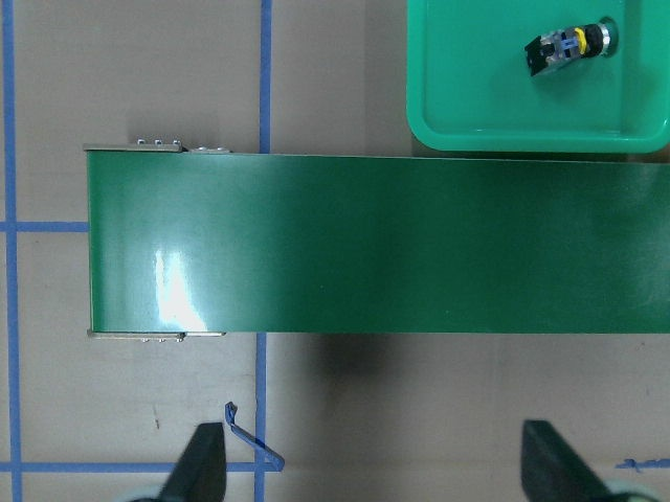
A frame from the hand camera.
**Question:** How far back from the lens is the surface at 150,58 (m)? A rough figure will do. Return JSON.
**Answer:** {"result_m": 0.46}

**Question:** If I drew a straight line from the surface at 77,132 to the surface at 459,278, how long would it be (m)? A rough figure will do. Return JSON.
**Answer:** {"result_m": 0.38}

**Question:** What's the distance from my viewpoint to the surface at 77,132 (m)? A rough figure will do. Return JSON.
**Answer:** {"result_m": 0.46}

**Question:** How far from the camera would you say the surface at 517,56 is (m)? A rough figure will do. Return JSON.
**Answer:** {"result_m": 0.48}

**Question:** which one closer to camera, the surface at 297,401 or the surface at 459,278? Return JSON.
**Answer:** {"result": "surface at 459,278"}

